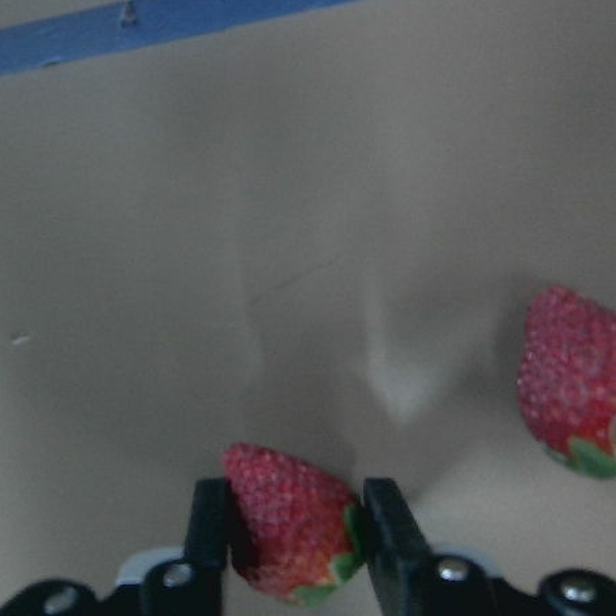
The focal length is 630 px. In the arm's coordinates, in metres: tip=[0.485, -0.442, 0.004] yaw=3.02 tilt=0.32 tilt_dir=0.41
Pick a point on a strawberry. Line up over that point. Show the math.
Strawberry: at (598, 384)
Spot straight below the gripper: (296, 518)
Offset right in the image ≈ 0.059 m
Offset up in the image ≈ 0.052 m
Image right, in the arm's axes = (cos(yaw), sin(yaw)) = (cos(3.02), sin(3.02)) = (-0.993, 0.121)
Image up, in the arm's axes = (-sin(yaw), cos(yaw)) = (-0.121, -0.993)
Move = offset right × image right + offset up × image up = 0.059 × (-0.993, 0.121) + 0.052 × (-0.121, -0.993) = (-0.065, -0.044) m
Target = tip + move = (0.485, -0.442) + (-0.065, -0.044) = (0.420, -0.486) m
Length of the move = √((-0.065)² + (-0.044)²) = 0.078 m
Lined up already (within 0.02 m)? 0.078 ≥ 0.02, so no
